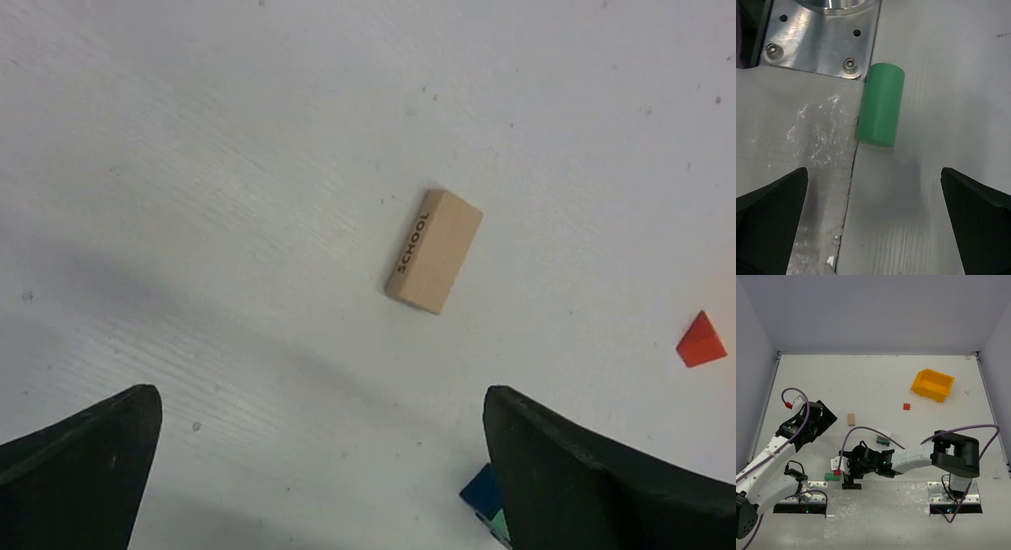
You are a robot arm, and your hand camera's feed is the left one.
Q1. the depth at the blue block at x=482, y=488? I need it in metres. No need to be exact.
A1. 0.34 metres.

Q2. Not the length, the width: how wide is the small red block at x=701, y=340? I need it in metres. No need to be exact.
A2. Just about 0.03 metres.

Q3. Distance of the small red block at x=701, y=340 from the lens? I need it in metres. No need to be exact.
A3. Approximately 0.41 metres.

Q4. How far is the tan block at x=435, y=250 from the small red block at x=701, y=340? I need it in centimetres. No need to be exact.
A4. My estimate is 27 centimetres.

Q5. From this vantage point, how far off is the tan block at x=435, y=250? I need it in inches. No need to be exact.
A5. 11 inches, roughly.

